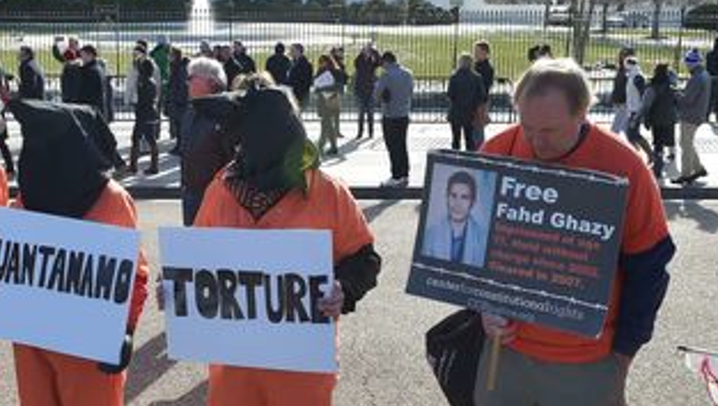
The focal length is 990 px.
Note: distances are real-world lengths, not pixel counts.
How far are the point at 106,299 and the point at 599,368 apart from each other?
1.77 metres

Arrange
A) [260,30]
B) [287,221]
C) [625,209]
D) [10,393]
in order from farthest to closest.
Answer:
[260,30]
[10,393]
[287,221]
[625,209]

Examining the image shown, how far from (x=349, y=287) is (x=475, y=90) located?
10470mm

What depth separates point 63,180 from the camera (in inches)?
147

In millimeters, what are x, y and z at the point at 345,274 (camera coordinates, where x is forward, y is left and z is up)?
(3675, 54, -263)

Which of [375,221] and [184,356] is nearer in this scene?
[184,356]

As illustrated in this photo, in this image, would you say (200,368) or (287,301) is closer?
(287,301)

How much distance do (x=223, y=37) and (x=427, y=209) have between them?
28.9m

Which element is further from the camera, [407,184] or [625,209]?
[407,184]

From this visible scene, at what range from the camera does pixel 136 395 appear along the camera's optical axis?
5693 millimetres

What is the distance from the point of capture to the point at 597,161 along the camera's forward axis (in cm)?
319

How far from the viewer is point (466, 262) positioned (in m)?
3.24

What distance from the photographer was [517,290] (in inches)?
124

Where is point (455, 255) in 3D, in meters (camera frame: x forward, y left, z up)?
(3.25, -0.31, -0.17)

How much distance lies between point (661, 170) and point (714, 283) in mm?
5611

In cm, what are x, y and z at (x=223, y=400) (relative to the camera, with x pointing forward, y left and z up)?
(368, 51, -74)

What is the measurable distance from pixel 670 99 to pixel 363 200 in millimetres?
4513

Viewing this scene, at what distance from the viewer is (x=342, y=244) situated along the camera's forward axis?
3.70 meters

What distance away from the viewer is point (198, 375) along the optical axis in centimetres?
603

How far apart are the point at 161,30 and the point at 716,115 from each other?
2135cm

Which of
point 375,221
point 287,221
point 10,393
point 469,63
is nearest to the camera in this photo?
point 287,221

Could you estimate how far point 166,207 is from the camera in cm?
1176

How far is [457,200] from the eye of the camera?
325cm
